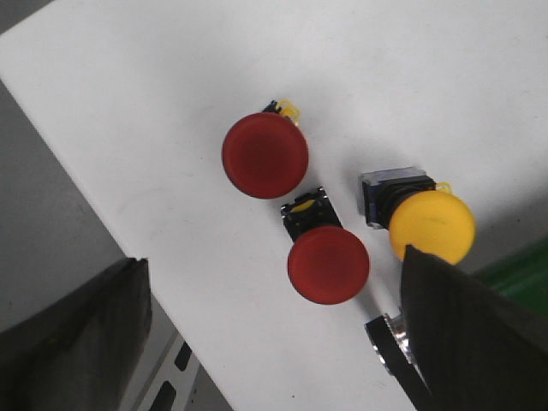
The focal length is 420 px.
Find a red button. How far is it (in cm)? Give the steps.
Location: (328, 261)
Opposite edges: (288, 265), (369, 265)
Apparent size = 369 - 288 = 81 px
Real size ≈ 3.8 cm
Distance from the camera = focal length × real size / apparent size = 420 × 3.8 / 81 = 19.7 cm
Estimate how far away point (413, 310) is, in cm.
11.0
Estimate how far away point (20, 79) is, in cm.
24.8
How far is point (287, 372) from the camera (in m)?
0.29
